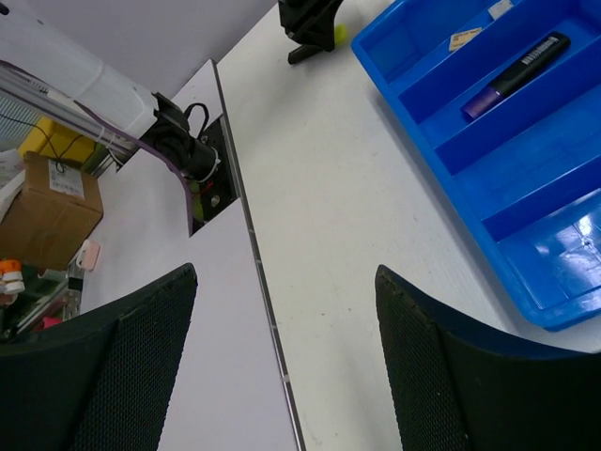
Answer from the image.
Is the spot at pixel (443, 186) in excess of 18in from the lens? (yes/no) No.
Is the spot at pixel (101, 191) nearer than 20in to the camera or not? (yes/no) No.
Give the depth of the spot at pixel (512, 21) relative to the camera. 13.4in.
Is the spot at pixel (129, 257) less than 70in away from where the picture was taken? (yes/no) Yes.
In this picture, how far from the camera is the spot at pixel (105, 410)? 3.2in.
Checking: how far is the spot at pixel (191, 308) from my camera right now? 5.6in.
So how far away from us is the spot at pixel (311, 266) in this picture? 17.8in.
